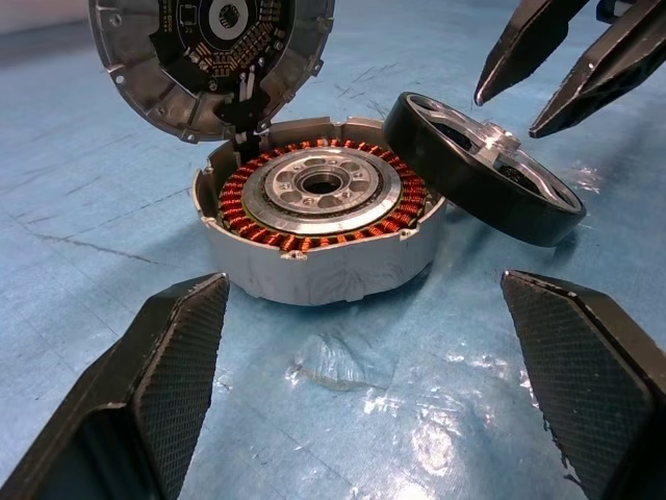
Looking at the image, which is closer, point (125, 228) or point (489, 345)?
point (489, 345)

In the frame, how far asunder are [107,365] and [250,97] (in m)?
0.133

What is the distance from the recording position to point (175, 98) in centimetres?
14.8

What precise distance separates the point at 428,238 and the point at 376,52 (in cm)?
30.5

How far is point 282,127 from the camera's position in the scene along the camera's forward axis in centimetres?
18.7

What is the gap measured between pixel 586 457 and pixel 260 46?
164mm

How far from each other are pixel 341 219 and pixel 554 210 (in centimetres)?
6.9

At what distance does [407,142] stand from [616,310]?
0.089m

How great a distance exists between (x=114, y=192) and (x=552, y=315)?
8.30 inches

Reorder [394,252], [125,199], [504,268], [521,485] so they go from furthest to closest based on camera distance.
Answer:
[125,199] > [504,268] > [394,252] > [521,485]

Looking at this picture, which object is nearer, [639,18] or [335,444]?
[335,444]

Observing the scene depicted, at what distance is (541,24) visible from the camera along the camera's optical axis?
0.531ft

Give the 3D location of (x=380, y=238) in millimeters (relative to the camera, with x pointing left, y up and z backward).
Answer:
(-14, 4, -124)

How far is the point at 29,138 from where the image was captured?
0.888 ft

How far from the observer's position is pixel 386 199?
0.150m

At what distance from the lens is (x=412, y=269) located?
0.459ft

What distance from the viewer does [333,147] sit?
17.9 centimetres

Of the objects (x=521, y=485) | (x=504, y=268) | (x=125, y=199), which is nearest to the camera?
(x=521, y=485)

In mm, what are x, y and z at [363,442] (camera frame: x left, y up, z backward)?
(-8, -51, -112)

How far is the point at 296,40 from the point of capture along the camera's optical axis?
168 mm

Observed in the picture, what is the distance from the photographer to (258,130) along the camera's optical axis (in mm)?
182

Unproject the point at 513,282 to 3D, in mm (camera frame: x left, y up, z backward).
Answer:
(-43, -7, -98)
